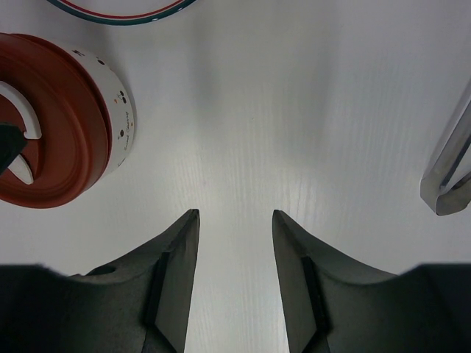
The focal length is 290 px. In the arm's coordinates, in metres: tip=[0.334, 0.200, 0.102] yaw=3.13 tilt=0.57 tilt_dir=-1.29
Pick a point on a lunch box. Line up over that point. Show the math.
Lunch box: at (58, 118)
Where the gripper would land: (257, 167)
Error right in the image ≈ -0.113 m
Error up in the image ≈ 0.047 m
Image right, in the arm's axes = (cos(yaw), sin(yaw)) = (cos(3.13), sin(3.13)) = (-1.000, 0.012)
Image up, in the arm's axes = (-sin(yaw), cos(yaw)) = (-0.012, -1.000)
Move = error right * image right + error up * image up = -0.113 * (-1.000, 0.012) + 0.047 * (-0.012, -1.000) = (0.112, -0.048) m
New position = tip + move = (0.334, 0.200) + (0.112, -0.048) = (0.446, 0.152) m
Length of the move = sqrt(0.112^2 + (-0.048)^2) = 0.122 m
Lined up to begin with (within 0.02 m)? 0.122 >= 0.02, so no
